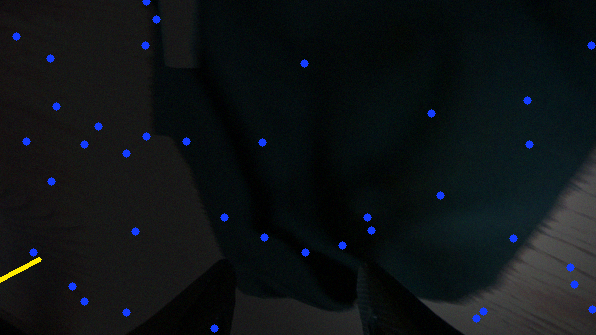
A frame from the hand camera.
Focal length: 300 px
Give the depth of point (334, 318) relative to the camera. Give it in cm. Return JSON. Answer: {"result_cm": 20.3}
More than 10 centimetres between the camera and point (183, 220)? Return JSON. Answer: {"result": true}
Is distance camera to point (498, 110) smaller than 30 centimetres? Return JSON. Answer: {"result": true}
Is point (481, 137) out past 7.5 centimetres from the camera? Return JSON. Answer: {"result": true}
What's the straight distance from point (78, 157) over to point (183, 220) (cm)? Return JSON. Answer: {"result_cm": 10.7}
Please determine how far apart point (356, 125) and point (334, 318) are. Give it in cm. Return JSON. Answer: {"result_cm": 13.5}
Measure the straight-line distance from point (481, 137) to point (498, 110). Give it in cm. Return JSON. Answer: {"result_cm": 1.2}
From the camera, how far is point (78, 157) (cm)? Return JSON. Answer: {"result_cm": 24.3}
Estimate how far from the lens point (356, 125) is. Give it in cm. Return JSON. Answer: {"result_cm": 14.7}
